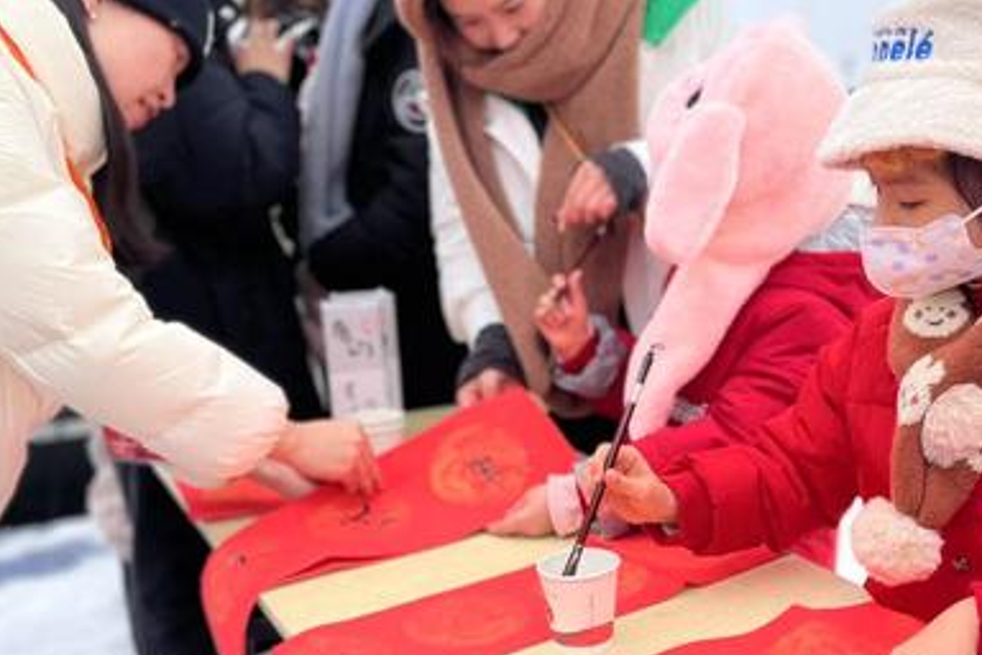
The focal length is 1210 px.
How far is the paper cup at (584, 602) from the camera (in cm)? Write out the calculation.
Endpoints: (585, 547), (585, 647)
Physical size ≈ 9.6 cm
Size in pixels = 647 − 547 = 100 px
Depth = focal length × physical size / size in pixels = 1210 × 9.6 / 100 = 116.2 cm
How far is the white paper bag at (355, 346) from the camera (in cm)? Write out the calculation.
Endpoints: (351, 292), (362, 419)
Physical size ≈ 20.5 cm
Size in pixels = √((362 − 351)² + (419 − 292)²) = 127 px
Depth = focal length × physical size / size in pixels = 1210 × 20.5 / 127 = 195.3 cm
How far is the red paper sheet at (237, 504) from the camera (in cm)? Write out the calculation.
Endpoints: (181, 505), (288, 497)
Physical size ≈ 14.5 cm
Size in pixels = √((288 − 181)² + (505 − 497)²) = 107 px
Depth = focal length × physical size / size in pixels = 1210 × 14.5 / 107 = 164.0 cm
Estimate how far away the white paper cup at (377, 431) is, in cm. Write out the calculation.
Endpoints: (354, 416), (405, 416)
Physical size ≈ 7.6 cm
Size in pixels = 405 − 354 = 51 px
Depth = focal length × physical size / size in pixels = 1210 × 7.6 / 51 = 180.3 cm
